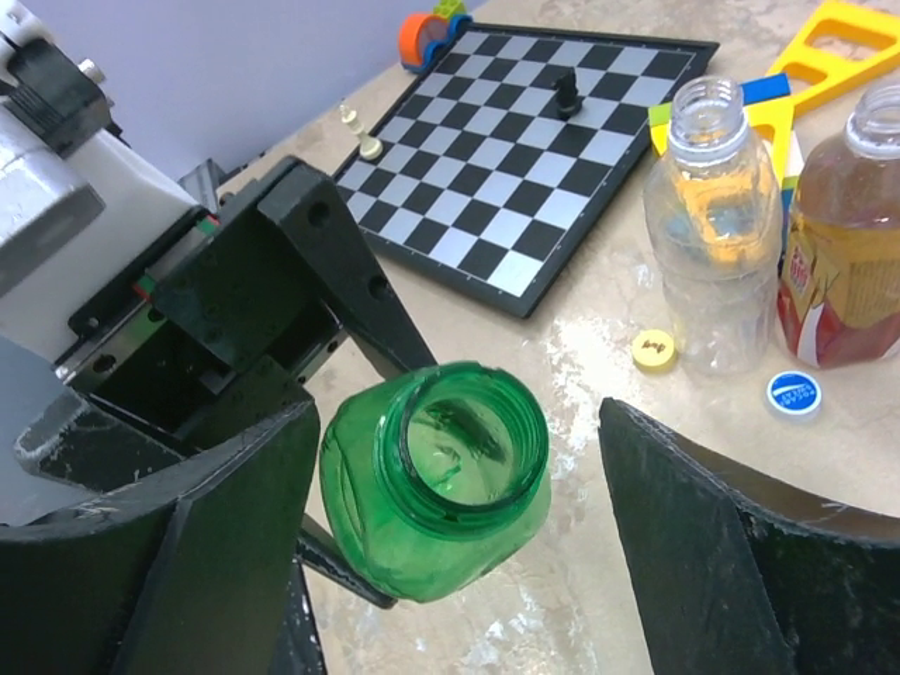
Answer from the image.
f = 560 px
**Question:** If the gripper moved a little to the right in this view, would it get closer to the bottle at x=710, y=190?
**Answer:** yes

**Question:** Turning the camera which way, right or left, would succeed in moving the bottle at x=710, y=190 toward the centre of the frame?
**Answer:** right

